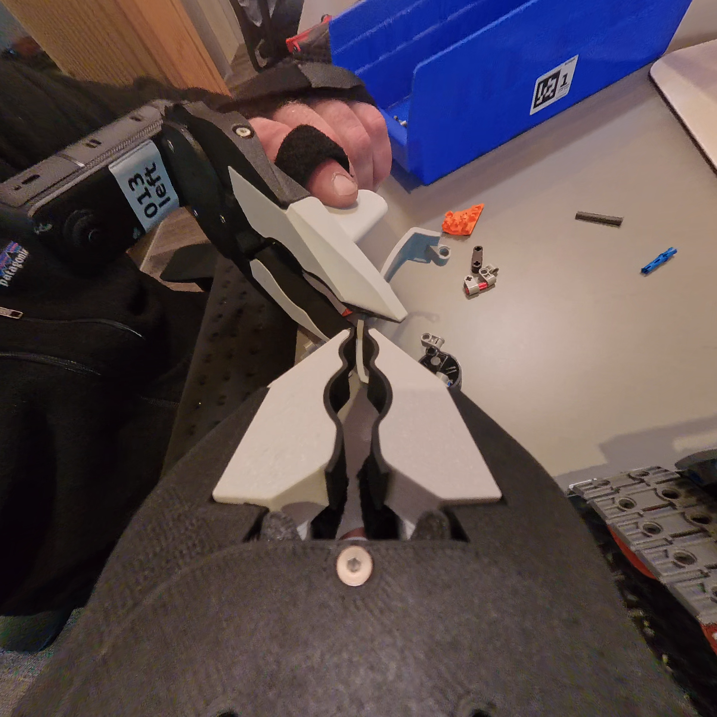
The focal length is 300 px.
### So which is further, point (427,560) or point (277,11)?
point (277,11)

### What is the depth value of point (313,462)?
2.8 inches

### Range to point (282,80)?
6.1 inches

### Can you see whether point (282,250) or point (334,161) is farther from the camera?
point (282,250)

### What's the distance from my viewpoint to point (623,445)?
6.6 inches

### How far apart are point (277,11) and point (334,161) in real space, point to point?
87.7 inches

